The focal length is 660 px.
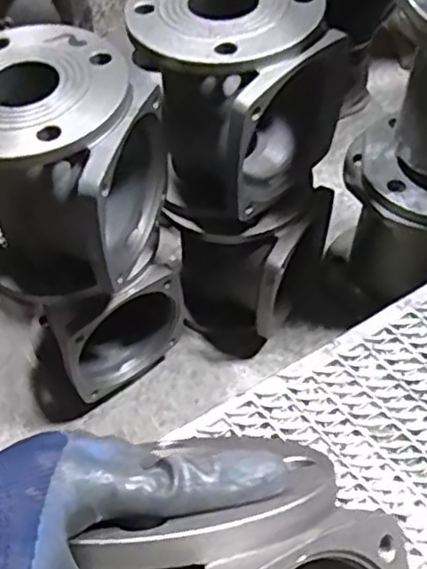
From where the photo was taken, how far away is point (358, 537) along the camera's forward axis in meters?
0.30

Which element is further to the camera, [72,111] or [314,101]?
[314,101]

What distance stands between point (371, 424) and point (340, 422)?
2.5 cm

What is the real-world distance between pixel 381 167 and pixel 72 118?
360mm

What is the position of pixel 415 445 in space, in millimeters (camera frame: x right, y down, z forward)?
(166, 135, 577)

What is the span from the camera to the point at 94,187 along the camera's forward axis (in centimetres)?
51.2

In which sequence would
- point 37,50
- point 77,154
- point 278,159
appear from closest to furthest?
1. point 77,154
2. point 37,50
3. point 278,159

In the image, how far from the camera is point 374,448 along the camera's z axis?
1.886 ft

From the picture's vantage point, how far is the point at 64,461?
270mm

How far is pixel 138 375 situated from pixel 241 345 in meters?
0.14

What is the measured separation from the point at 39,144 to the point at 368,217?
442 millimetres

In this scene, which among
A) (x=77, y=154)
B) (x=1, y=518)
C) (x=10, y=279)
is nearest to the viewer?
(x=1, y=518)

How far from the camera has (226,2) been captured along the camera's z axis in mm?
621

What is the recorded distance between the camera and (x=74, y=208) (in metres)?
0.53

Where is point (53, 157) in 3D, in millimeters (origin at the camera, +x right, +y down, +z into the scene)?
(-128, -102, 521)

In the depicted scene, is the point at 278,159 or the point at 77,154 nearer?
the point at 77,154

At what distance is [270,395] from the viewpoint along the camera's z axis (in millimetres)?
598

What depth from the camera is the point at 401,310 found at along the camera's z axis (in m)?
0.65

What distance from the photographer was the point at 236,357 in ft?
2.82

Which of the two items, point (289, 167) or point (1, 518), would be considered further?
point (289, 167)

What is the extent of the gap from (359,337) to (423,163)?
7.80 inches

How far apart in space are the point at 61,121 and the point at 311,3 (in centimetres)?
24.9

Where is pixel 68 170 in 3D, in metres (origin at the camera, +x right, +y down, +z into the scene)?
(-0.119, -0.093, 0.533)
